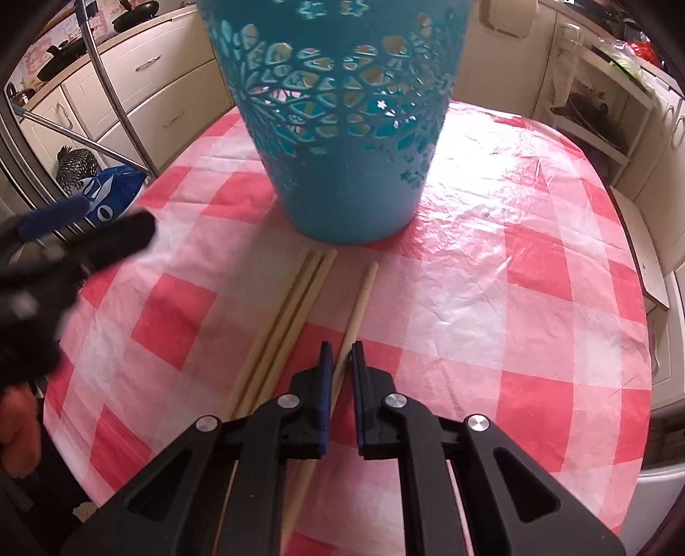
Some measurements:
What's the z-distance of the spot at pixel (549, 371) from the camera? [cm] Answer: 11.3 cm
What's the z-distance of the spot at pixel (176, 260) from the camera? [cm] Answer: 16.8 cm
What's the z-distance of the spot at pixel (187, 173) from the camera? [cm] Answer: 21.8 cm
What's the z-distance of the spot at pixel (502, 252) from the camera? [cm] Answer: 15.3 cm
